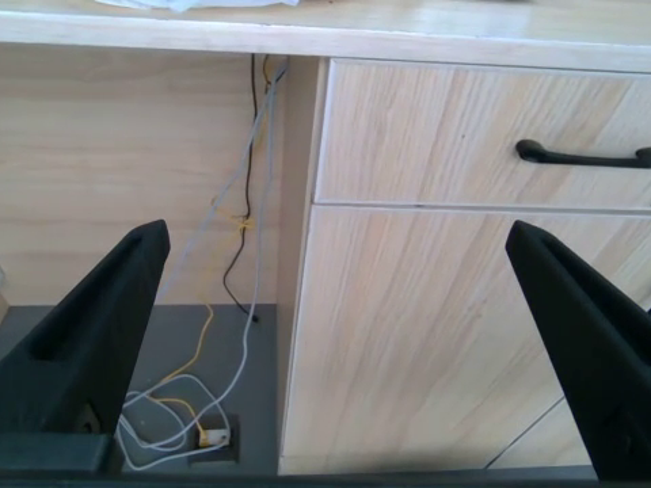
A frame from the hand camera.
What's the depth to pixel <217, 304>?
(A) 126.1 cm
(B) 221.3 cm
A

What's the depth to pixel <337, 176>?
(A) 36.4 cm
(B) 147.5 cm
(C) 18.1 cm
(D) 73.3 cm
A

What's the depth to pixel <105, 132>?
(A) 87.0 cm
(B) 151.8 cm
A

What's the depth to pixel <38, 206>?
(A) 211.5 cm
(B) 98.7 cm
B

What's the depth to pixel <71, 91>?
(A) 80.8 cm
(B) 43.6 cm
A

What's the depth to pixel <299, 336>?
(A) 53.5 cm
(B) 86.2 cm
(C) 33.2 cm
A

